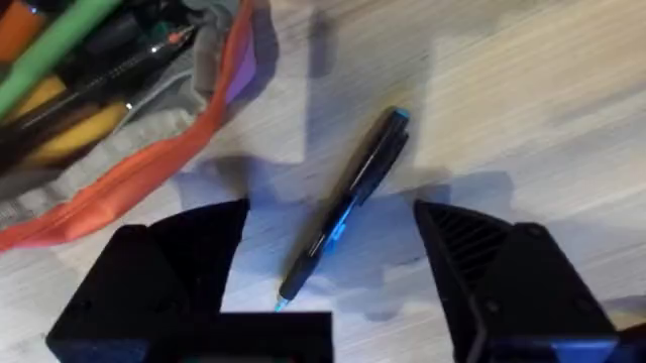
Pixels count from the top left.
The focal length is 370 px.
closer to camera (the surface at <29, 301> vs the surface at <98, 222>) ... surface at <98, 222>
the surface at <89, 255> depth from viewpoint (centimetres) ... 22.4
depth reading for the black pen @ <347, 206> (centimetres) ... 20.1
